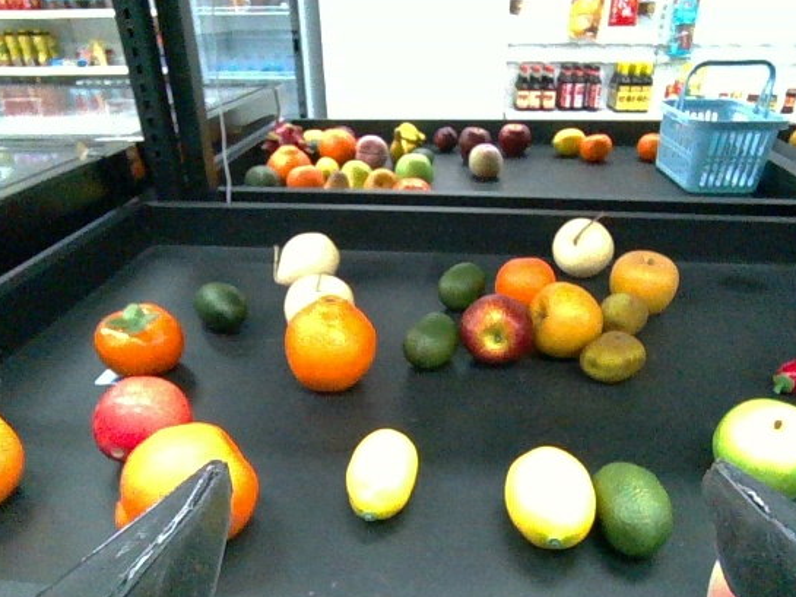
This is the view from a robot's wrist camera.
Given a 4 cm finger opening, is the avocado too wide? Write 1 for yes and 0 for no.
1

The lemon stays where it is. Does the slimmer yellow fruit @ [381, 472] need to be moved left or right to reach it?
right

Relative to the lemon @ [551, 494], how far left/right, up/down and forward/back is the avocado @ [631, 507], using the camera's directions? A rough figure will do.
right: 6 cm; down: 1 cm; back: 0 cm

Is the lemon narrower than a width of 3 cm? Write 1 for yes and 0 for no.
0

